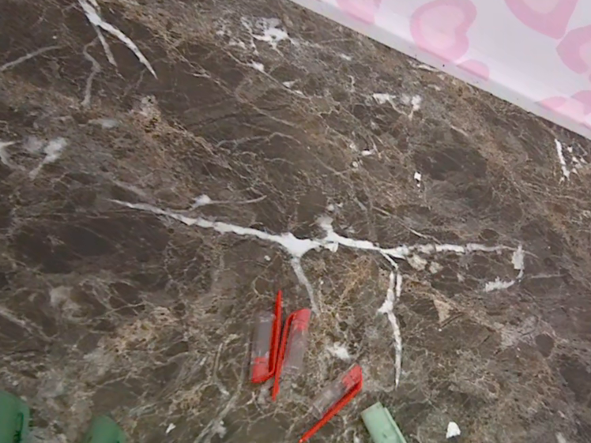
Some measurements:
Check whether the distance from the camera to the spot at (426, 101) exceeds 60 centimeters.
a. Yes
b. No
b. No
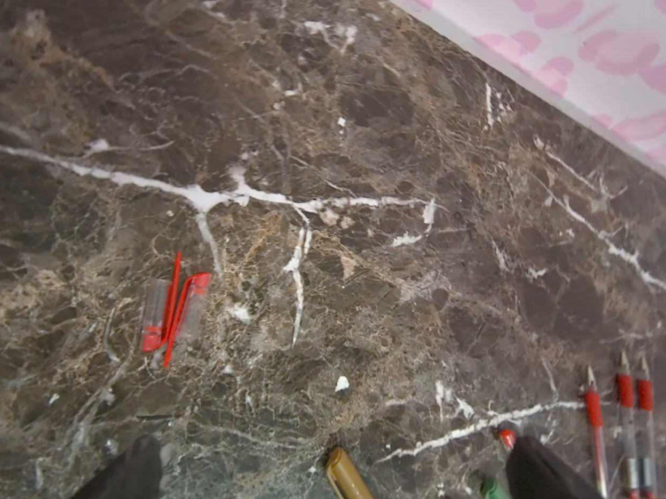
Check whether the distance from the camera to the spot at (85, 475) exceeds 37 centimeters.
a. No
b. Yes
a. No
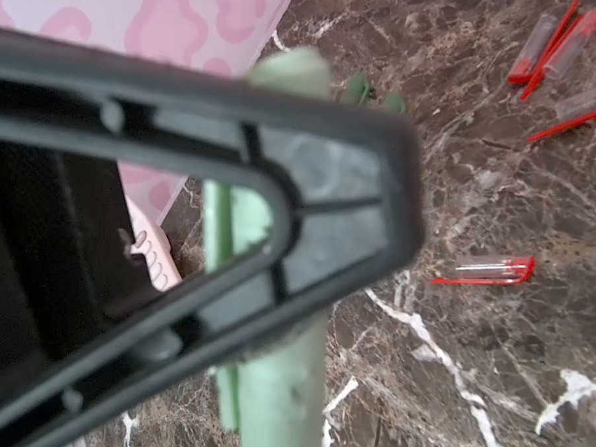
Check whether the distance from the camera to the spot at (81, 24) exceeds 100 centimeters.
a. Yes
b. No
b. No
